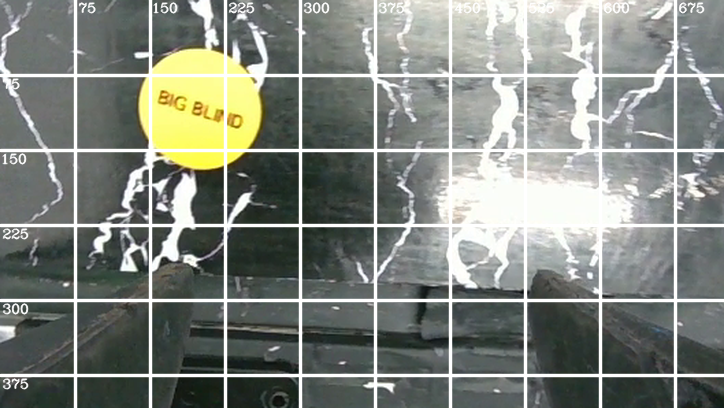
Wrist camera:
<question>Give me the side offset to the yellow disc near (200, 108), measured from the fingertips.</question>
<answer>6.4 cm left or so.</answer>
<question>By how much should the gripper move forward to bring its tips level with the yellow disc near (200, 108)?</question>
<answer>The yellow disc near (200, 108) is 10.1 cm ahead.</answer>
